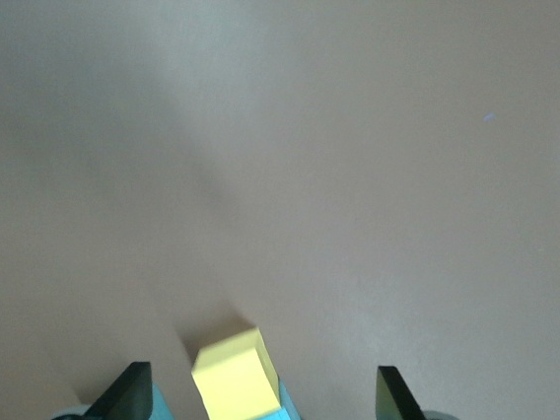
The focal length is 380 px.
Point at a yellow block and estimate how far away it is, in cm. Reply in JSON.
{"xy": [234, 374], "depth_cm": 32.9}
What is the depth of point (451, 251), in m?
0.405
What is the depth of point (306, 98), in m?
0.382
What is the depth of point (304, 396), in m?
0.405
